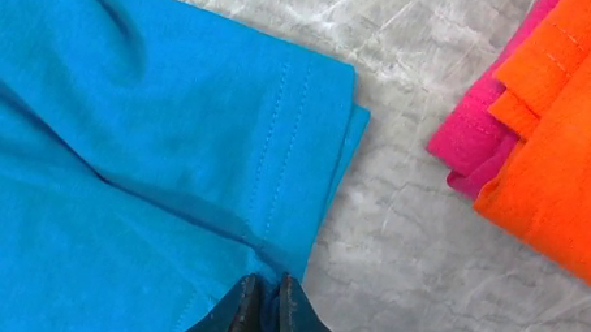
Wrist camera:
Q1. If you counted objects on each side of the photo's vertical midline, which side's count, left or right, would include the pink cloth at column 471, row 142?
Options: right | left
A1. right

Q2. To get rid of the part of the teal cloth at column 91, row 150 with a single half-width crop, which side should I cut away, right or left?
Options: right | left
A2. left

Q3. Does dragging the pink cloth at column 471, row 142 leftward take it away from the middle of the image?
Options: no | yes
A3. no

